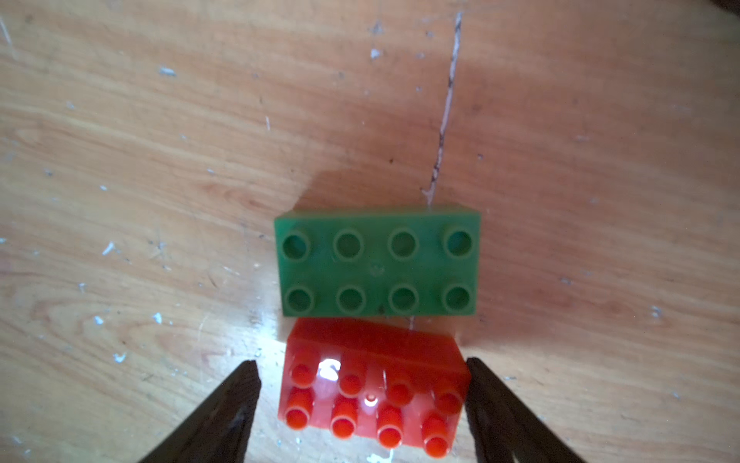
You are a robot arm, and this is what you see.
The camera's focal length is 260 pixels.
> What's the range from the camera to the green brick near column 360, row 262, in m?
0.080 meters
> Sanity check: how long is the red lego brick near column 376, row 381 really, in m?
0.060 meters
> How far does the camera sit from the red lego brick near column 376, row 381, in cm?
8.8 centimeters
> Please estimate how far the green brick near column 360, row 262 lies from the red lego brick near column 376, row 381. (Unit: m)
0.040 meters
